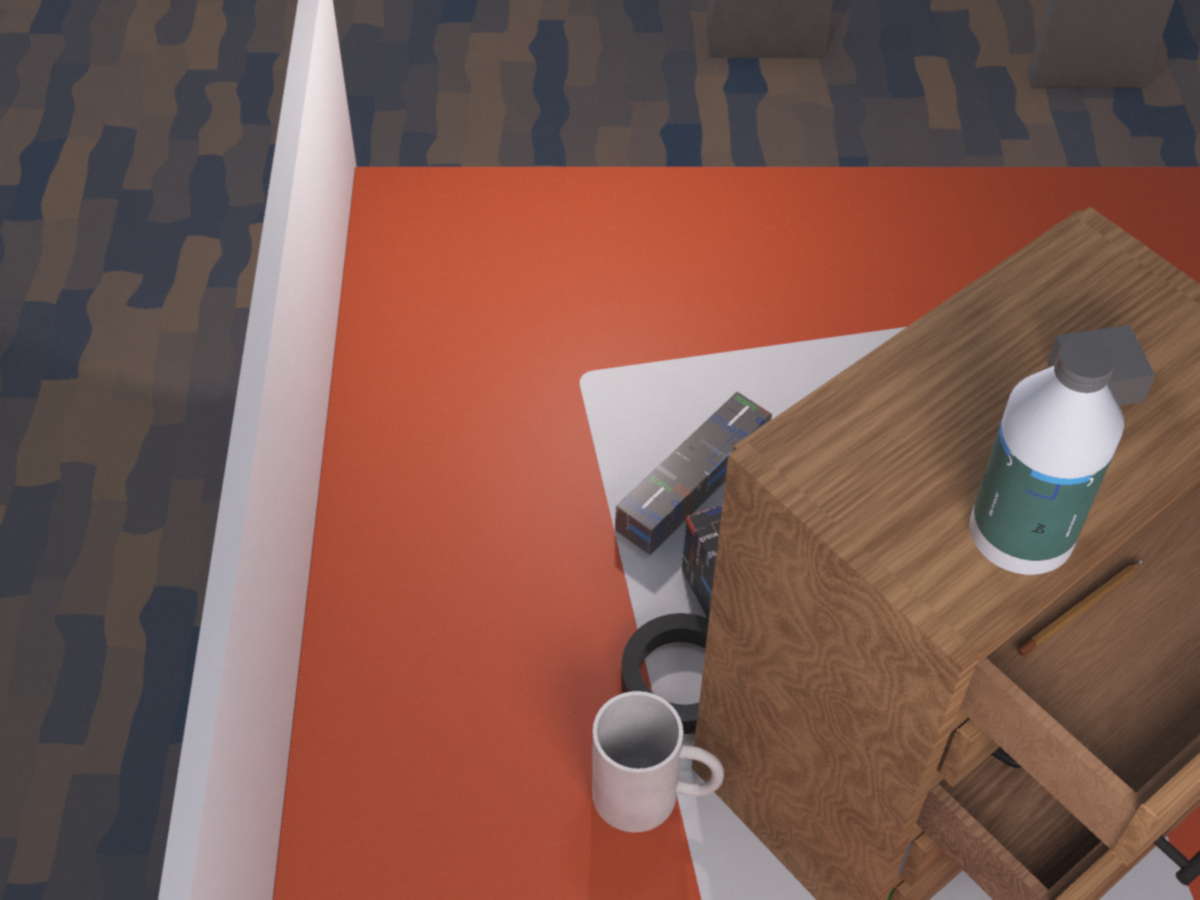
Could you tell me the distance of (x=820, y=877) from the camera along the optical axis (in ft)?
4.315

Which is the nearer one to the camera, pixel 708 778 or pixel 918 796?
pixel 918 796

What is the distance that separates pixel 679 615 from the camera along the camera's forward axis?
148.1 cm

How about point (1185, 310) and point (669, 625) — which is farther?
point (669, 625)

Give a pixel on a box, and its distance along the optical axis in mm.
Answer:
(687,475), 1554 mm

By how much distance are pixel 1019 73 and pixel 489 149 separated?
0.933m

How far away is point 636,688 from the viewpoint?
1.436 meters

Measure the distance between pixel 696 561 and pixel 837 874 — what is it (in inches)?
12.52

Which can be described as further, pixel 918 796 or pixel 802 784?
pixel 802 784

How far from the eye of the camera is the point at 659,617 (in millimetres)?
1480

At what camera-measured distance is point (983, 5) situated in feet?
9.835

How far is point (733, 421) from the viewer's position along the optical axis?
1.594m

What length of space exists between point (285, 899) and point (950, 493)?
0.653 meters

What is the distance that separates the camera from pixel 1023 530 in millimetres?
979

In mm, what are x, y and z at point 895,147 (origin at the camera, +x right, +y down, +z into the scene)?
(492, -504, 2769)

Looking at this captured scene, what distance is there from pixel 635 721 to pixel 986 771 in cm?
29.9

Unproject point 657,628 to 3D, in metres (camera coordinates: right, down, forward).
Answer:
(0.051, 0.158, 1.473)

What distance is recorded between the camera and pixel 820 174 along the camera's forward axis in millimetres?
1860

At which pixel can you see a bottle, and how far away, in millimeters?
[1048, 460], 925 millimeters
